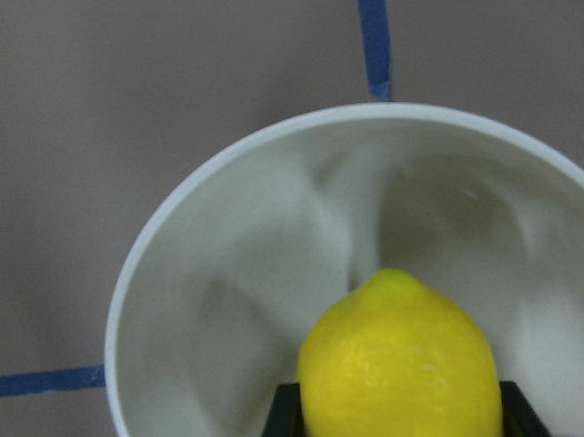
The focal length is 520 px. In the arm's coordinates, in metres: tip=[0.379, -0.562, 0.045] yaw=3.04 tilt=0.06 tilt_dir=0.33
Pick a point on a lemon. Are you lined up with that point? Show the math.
Lemon: pixel (394, 384)
Going straight down, the gripper lands at: (395, 409)
Error right in the picture ≈ 0.000 m
Error up in the picture ≈ 0.021 m
Picture right, in the arm's axes = (cos(yaw), sin(yaw)) = (cos(3.04), sin(3.04)) = (-0.995, 0.101)
Picture up, in the arm's axes = (-sin(yaw), cos(yaw)) = (-0.101, -0.995)
Move = error right × picture right + error up × picture up = 0.000 × (-0.995, 0.101) + 0.021 × (-0.101, -0.995) = (-0.002, -0.021) m
Goal = tip + move = (0.379, -0.562) + (-0.002, -0.021) = (0.377, -0.583) m
Distance to move = √((-0.002)² + (-0.021)²) = 0.021 m
Lined up (within 0.02 m)? 0.021 ≥ 0.02, so no
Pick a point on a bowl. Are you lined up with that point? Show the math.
Bowl: pixel (232, 280)
Going straight down, the gripper lands at: (395, 409)
Error right in the picture ≈ -0.057 m
Error up in the picture ≈ 0.035 m
Picture right, in the arm's axes = (cos(yaw), sin(yaw)) = (cos(3.04), sin(3.04)) = (-0.995, 0.101)
Picture up, in the arm's axes = (-sin(yaw), cos(yaw)) = (-0.101, -0.995)
Move = error right × picture right + error up × picture up = -0.057 × (-0.995, 0.101) + 0.035 × (-0.101, -0.995) = (0.053, -0.041) m
Goal = tip + move = (0.379, -0.562) + (0.053, -0.041) = (0.432, -0.603) m
Distance to move = √(0.053² + (-0.041)²) = 0.067 m
Lined up (within 0.02 m)? 0.067 ≥ 0.02, so no
